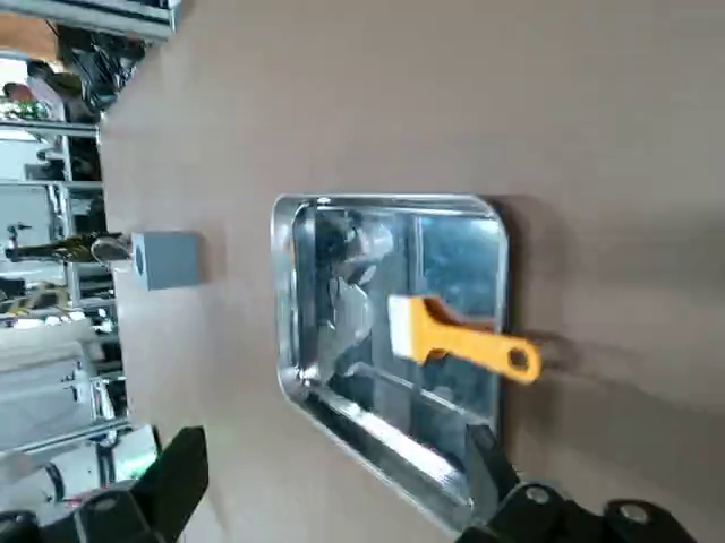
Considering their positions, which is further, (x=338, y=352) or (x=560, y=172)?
(x=338, y=352)

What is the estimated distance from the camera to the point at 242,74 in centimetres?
50.5

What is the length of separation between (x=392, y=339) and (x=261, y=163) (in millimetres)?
271

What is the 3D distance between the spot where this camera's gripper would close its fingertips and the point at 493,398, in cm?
12.5

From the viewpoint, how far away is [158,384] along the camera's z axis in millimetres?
1164

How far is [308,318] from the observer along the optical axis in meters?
0.43

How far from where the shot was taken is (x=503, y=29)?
226 millimetres

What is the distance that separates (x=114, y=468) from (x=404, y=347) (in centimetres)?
117.6

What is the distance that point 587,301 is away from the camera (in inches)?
8.07

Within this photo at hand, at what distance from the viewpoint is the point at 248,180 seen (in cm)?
52.2

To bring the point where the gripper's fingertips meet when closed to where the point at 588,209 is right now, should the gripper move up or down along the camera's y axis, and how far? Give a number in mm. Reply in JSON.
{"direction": "up", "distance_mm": 84}

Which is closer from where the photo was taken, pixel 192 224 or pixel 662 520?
pixel 662 520

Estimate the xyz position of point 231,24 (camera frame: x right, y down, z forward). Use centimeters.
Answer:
(-15.6, -29.5, 51.4)

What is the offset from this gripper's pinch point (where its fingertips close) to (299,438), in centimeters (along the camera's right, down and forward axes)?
(-6.2, 12.6, 32.1)

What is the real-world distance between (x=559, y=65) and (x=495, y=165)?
0.06 m

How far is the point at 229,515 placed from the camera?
0.73 meters

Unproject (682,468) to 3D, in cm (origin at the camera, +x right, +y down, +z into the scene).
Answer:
(13.1, 8.1, 17.9)

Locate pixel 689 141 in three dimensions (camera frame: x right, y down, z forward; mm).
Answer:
(124, -50, 166)

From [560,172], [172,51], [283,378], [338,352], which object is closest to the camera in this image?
[560,172]

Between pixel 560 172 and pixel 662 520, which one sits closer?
pixel 662 520

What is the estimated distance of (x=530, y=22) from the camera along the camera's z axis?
8.40 inches

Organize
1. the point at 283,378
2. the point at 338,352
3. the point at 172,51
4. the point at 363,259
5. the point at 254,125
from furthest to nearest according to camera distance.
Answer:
1. the point at 172,51
2. the point at 254,125
3. the point at 283,378
4. the point at 338,352
5. the point at 363,259

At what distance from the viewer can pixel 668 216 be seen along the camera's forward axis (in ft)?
0.57

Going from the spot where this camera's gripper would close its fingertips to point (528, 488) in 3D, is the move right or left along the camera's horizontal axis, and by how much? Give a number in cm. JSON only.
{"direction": "right", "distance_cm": 4.5}

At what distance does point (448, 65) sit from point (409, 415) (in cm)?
23.7

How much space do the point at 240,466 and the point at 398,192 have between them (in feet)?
1.75

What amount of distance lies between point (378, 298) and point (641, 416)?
0.19 meters
